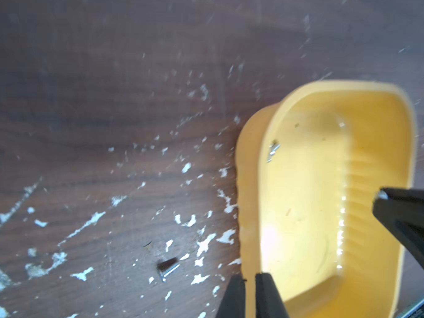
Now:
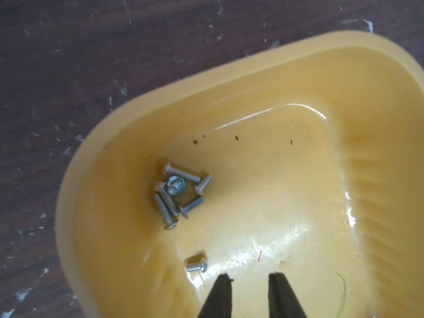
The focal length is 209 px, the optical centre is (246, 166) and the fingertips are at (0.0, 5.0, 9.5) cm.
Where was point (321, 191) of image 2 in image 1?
[330, 178]
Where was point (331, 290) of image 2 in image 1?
[318, 249]
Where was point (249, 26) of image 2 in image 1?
[319, 56]
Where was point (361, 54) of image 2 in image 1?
[390, 98]
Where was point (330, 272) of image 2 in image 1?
[321, 235]
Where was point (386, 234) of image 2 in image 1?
[363, 211]
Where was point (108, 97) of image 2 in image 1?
[231, 65]
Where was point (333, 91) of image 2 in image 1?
[359, 114]
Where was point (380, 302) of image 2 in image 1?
[344, 263]
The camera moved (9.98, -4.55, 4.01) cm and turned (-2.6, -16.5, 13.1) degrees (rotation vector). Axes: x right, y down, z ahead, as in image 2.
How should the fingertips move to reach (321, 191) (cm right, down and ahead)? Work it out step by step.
Match in image 1: (330, 178)
Lens distortion: small
Without the rotation = (330, 178) rotated by (2.6, 16.5, -13.1) degrees = (411, 139)
Parallax in x = 411 - 321 = 90 px
Pixels from centre = 411 - 246 = 165 px
Depth = (focal length * move right - pixels from centre * move ahead) / parallax = (209 * 9.98 - 165 * 4.01) / 90 = (2085.82 - 661.65) / 90 = 1424.17 / 90 = 15.8 cm
Right of the camera = (x - centre x) * depth / focal length = (321 - 246) * 15.8 / 209 = 5.7 cm
Down from the camera = (y - centre y) * depth / focal length = (191 - 166) * 15.8 / 209 = 1.9 cm
Offset = (right, down, depth) - fingertips = (5.7, 1.9, 15.8) - (0.0, 5.0, 9.5) = (5.7, -3.1, 6.3) cm
Between the fingers? no
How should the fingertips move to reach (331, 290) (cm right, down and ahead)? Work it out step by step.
Match in image 1: (318, 249)
Lens distortion: small
Without the rotation = (318, 249) rotated by (2.6, 16.5, -13.1) degrees = (413, 223)
Parallax in x = 413 - 331 = 82 px
Pixels from centre = 413 - 246 = 167 px
Depth = (focal length * move right - pixels from centre * move ahead) / parallax = (209 * 9.98 - 167 * 4.01) / 82 = (2085.82 - 669.67) / 82 = 1416.15 / 82 = 17.3 cm
Right of the camera ≈ 7.0 cm
Down from the camera ≈ 9.7 cm
Offset = (right, down, depth) - fingertips = (7.0, 9.7, 17.3) - (0.0, 5.0, 9.5) = (7.0, 4.7, 7.8) cm
Between the fingers? no
